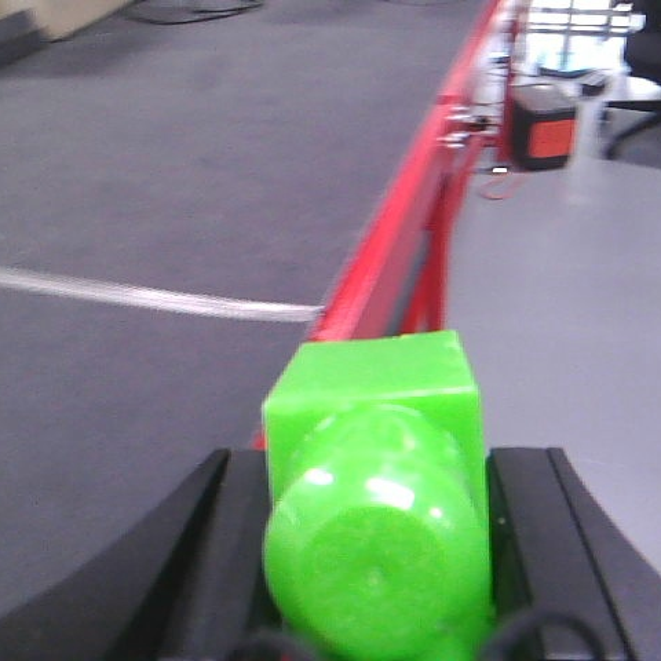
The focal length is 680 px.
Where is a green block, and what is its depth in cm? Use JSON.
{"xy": [379, 543], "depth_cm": 8.6}
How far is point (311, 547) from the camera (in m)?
0.086
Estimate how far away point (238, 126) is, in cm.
111.4
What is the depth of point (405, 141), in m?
1.046
